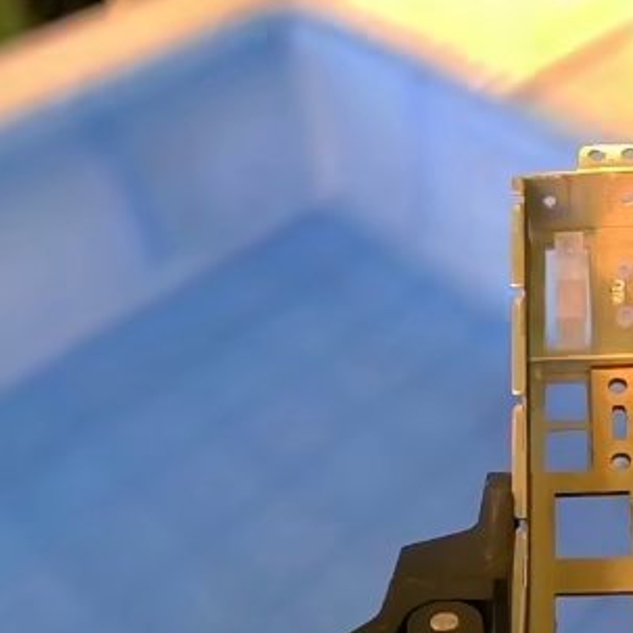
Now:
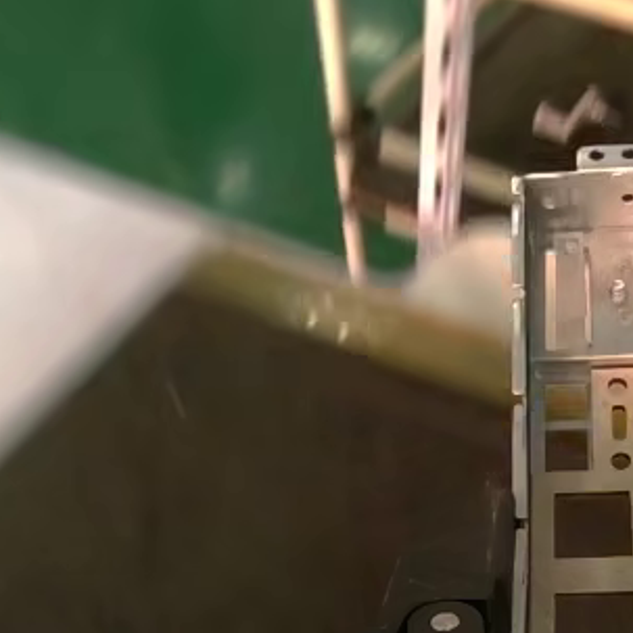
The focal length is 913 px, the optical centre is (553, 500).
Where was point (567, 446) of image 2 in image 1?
moved
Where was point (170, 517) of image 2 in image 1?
out of view
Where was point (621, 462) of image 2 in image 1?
moved
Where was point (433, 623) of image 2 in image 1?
on the gripper
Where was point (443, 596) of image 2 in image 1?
on the gripper
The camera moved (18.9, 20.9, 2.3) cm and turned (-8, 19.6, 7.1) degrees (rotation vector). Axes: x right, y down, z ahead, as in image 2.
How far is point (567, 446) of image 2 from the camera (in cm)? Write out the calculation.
Match in image 1: it moved, so can't triangulate
Estimated depth ≈ 17.7 cm
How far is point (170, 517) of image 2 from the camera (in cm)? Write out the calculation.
Match in image 1: out of view, so can't triangulate
Estimated depth ≈ 46.6 cm
